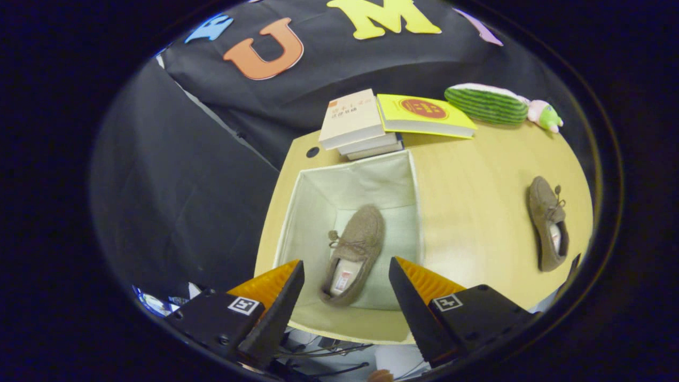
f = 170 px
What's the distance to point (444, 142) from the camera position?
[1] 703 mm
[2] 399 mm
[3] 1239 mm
[2]
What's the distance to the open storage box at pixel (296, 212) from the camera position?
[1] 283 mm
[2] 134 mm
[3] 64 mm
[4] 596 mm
[1]
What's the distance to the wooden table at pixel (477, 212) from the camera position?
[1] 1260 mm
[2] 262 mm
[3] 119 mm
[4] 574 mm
[2]
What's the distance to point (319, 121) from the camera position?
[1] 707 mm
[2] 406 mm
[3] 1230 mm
[1]
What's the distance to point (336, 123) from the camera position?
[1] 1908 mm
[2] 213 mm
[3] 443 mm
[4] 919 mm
[3]
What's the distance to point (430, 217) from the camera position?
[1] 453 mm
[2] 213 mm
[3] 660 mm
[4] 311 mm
[4]
